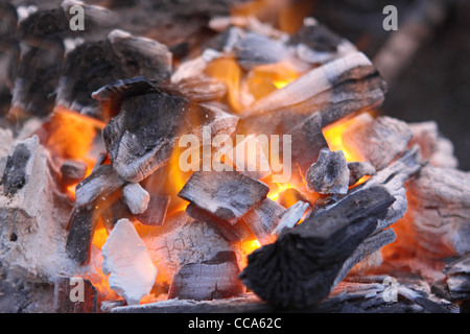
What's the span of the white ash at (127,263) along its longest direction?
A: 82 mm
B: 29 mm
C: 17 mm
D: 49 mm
D
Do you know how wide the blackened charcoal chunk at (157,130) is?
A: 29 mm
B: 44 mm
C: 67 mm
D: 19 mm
B
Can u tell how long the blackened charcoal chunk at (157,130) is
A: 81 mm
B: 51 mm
A
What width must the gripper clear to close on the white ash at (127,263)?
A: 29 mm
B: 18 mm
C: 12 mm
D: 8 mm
A
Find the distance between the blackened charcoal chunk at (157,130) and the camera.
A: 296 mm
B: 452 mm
A
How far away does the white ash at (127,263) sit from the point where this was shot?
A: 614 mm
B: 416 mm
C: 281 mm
C
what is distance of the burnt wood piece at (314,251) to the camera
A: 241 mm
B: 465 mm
A
